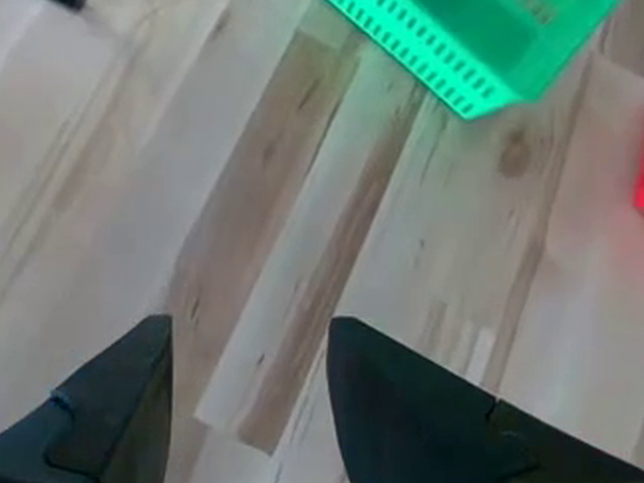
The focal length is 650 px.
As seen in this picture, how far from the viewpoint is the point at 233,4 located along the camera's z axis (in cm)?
38.9

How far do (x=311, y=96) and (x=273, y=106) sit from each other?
0.98 inches

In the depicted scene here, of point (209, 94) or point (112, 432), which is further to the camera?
point (209, 94)

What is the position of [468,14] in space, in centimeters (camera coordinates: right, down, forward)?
(9.3, -14.8, 44.1)

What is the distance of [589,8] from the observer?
41.4 cm

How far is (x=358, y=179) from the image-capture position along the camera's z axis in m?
0.383

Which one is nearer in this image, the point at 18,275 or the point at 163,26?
the point at 18,275

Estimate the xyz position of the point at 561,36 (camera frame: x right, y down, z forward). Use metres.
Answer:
(0.140, -0.123, 0.414)

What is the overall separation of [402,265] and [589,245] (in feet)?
0.402

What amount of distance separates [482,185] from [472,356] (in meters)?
0.103

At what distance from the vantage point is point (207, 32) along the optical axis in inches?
14.89

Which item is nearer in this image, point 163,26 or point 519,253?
point 163,26

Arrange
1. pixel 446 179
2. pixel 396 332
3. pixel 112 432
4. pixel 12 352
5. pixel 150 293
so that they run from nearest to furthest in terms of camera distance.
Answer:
pixel 112 432 < pixel 12 352 < pixel 150 293 < pixel 396 332 < pixel 446 179

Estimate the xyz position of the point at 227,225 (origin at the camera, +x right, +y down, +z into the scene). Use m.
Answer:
(-0.052, -0.009, 0.349)

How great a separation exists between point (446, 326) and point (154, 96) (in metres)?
0.208

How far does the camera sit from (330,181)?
1.235 feet

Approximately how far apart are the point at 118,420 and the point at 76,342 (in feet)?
0.857

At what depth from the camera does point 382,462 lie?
0.282 ft

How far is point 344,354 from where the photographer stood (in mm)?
96

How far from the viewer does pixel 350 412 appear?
95mm

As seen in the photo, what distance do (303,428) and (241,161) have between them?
5.81 inches

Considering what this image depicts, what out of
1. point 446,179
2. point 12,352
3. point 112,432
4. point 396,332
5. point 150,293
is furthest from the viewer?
point 446,179

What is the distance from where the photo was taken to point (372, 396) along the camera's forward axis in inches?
3.45
